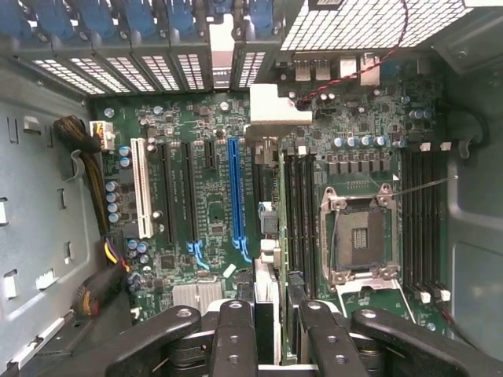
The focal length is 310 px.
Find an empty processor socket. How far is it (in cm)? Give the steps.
Pixel: (358, 232)
Opposite edges: (360, 268), (361, 209)
Size in pixels = √((361 - 360)² + (268 - 209)²) = 59 px
Physical size ≈ 5.7 cm
Distance from the camera = focal length × physical size / size in pixels = 310 × 5.7 / 59 = 29.9 cm
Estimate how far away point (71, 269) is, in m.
0.219
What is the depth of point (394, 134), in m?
0.292
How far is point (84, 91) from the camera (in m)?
0.239
